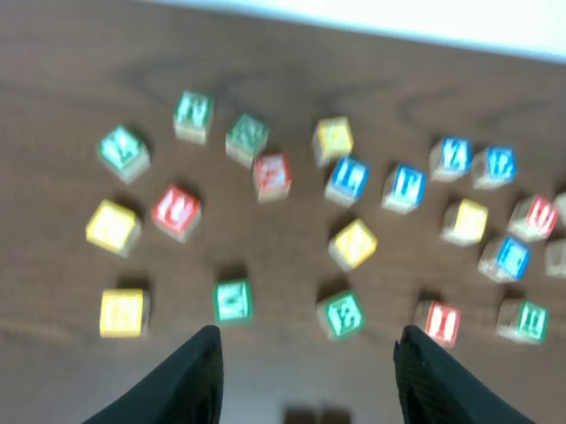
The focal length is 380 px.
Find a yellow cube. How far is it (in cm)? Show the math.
Position in the image: (122, 311)
Opposite edges: (122, 289), (122, 337)
Apparent size = 337 - 289 = 48 px
Real size ≈ 3.7 cm
Distance = focal length × real size / apparent size = 380 × 3.7 / 48 = 29.3 cm
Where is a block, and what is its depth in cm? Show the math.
Position in the image: (113, 227)
Opposite edges: (92, 217), (136, 239)
Apparent size = √((136 - 92)² + (239 - 217)²) = 49 px
Real size ≈ 3.9 cm
Distance = focal length × real size / apparent size = 380 × 3.9 / 49 = 30.2 cm
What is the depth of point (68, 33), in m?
0.38
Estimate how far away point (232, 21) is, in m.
0.42
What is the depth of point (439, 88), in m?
0.45
